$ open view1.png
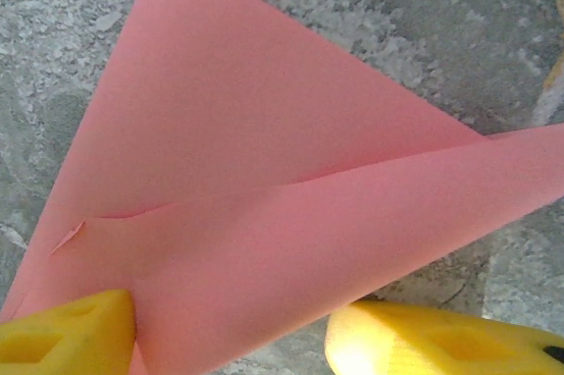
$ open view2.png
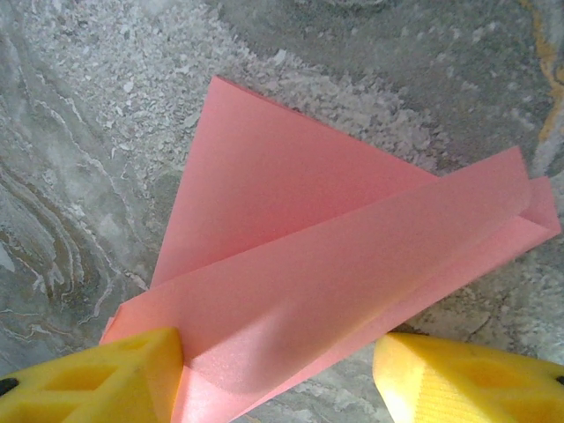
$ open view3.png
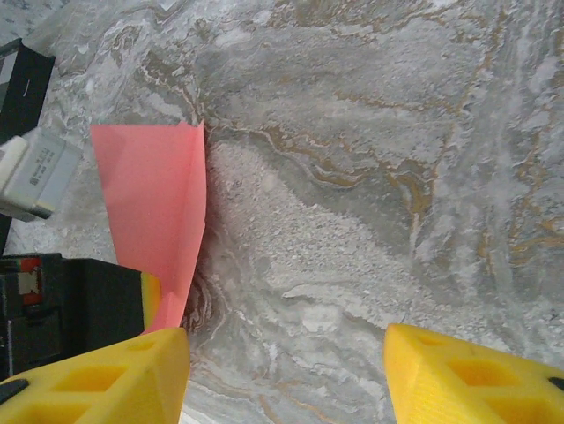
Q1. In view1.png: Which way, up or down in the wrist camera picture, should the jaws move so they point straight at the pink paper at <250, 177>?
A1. up

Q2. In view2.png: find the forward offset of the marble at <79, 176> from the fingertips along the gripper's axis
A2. 4 centimetres

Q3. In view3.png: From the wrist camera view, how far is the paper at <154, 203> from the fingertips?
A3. 20 centimetres

